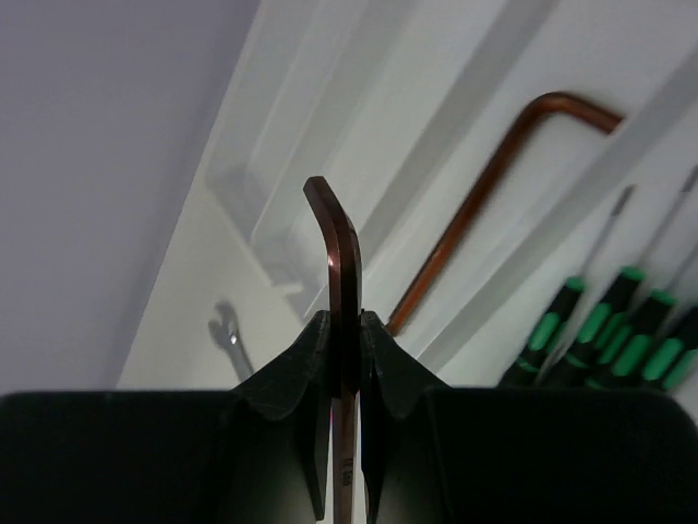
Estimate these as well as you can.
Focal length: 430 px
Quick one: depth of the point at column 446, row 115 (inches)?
9.8 inches
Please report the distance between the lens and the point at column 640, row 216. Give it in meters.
0.189 meters
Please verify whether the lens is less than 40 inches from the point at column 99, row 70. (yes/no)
yes
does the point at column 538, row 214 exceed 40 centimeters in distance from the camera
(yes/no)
no
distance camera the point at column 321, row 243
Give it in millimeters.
331 millimeters
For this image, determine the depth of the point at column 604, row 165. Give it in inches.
7.8 inches
